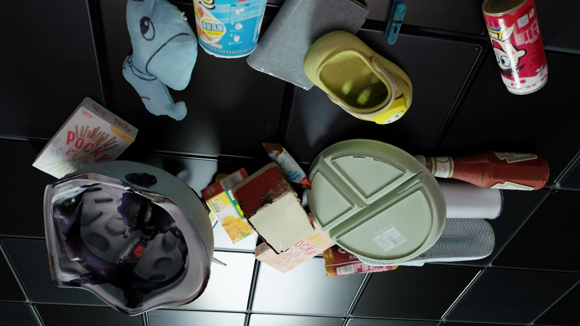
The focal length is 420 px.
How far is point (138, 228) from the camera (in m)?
0.56
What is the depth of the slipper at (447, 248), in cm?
75.5
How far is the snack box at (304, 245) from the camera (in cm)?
81.1
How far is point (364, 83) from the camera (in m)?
0.49
